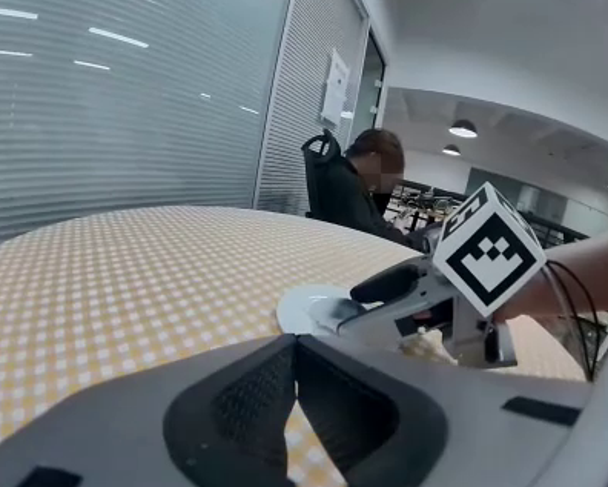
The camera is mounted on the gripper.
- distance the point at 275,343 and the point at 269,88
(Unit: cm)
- Roughly 110 cm
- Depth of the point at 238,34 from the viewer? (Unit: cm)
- Roughly 65 cm
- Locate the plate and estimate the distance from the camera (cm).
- 306,311, 28 cm
